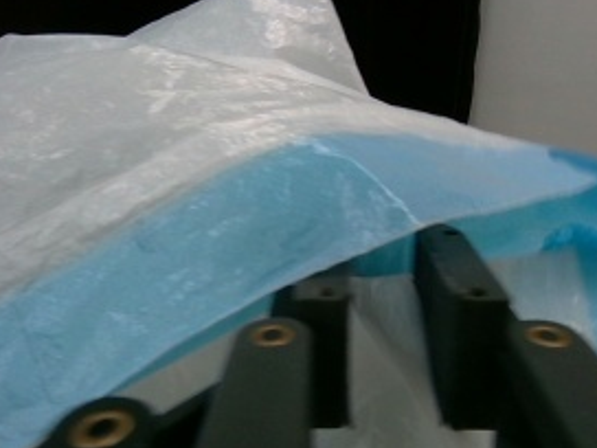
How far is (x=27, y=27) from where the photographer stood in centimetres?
101.9

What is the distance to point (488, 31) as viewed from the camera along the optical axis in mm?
1712

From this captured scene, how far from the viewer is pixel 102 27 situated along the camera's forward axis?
3.625 ft

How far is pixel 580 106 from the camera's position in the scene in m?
1.56

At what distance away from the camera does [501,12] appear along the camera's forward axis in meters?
1.65

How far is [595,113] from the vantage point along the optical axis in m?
1.54

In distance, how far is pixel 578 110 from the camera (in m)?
1.58

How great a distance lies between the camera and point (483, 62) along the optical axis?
1.77m
